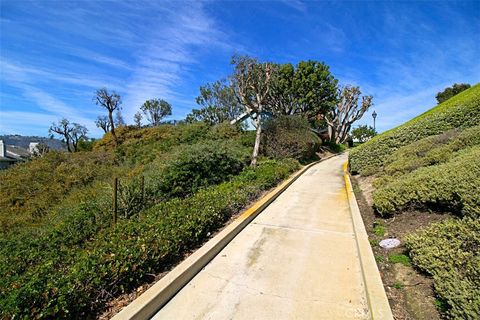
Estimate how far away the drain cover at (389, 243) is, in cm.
411.5
